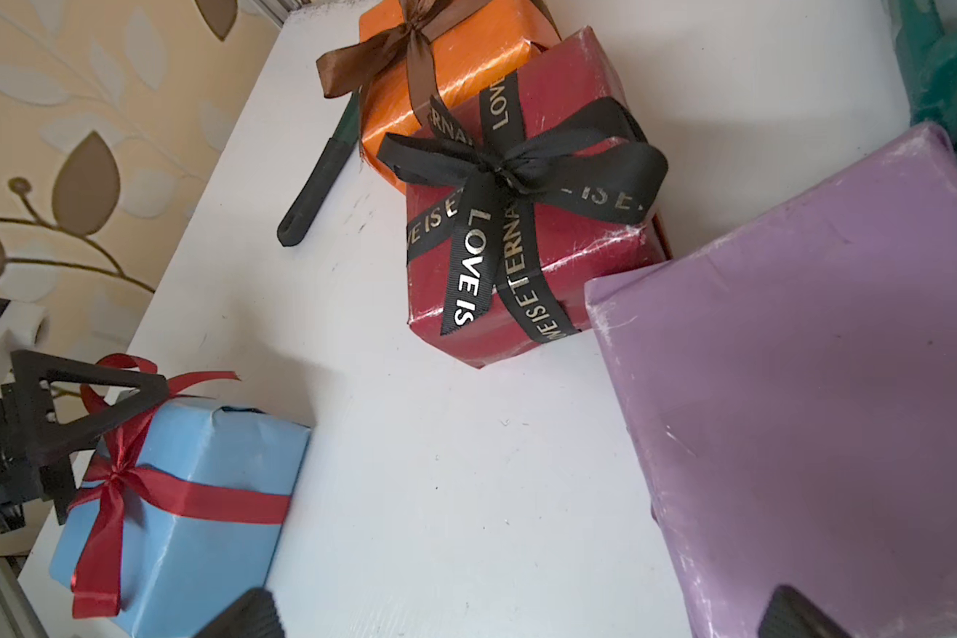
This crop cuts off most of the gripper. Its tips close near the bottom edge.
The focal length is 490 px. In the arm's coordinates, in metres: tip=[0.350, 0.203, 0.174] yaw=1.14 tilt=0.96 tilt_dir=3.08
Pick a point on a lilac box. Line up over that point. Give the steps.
Lilac box: pixel (899, 403)
Spot straight below the gripper: (678, 589)
Gap right in the picture ~ 0.087 m
Gap up in the picture ~ 0.053 m
Picture right, in the arm's axes = (cos(yaw), sin(yaw)) = (cos(1.14), sin(1.14)) = (0.418, 0.909)
Picture up, in the arm's axes = (-sin(yaw), cos(yaw)) = (-0.909, 0.418)
Move = gap right * picture right + gap up * picture up = 0.087 * (0.418, 0.909) + 0.053 * (-0.909, 0.418) = (-0.012, 0.101) m
Target = tip + move = (0.350, 0.203) + (-0.012, 0.101) = (0.338, 0.304) m
Distance to move = sqrt((-0.012)**2 + 0.101**2) = 0.102 m
Lined up already (within 0.02 m)? 0.102 >= 0.02, so no
